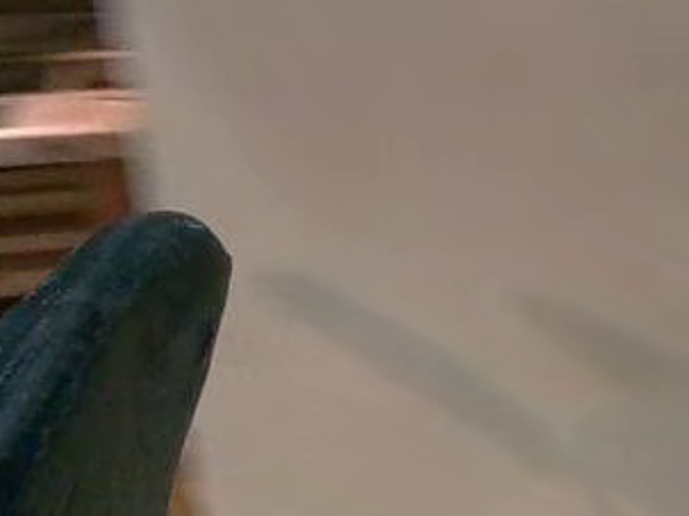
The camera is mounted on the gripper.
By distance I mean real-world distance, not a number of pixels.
point (73, 123) distance from point (69, 426) - 12.4in
more remote of point (474, 328) and point (32, 346) - point (474, 328)
point (171, 7) camera distance - 12.2in
est. distance point (280, 287) to point (171, 7) - 5.5in
point (69, 426) depth estimate - 2.7in
lens-to-point (280, 287) distance - 16.0in
point (73, 123) z distance from camera - 14.4in
point (198, 80) distance to camera - 13.0in
